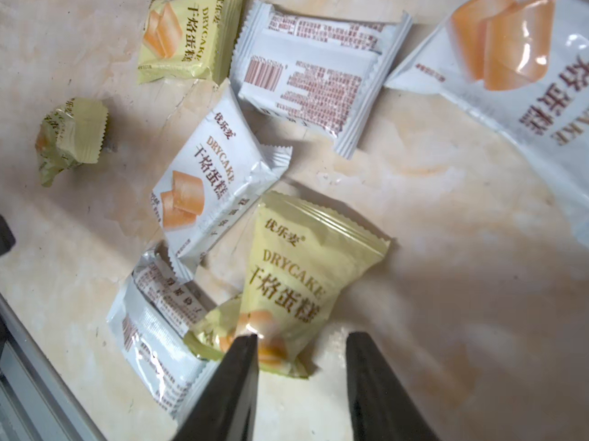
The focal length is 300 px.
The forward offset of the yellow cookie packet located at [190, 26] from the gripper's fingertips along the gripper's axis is 13cm.
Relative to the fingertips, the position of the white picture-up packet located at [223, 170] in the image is higher.
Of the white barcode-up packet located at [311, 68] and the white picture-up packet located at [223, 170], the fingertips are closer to the white picture-up packet.
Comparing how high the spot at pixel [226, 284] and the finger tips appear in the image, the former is higher.
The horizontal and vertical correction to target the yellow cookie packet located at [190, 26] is 6cm left and 9cm up.
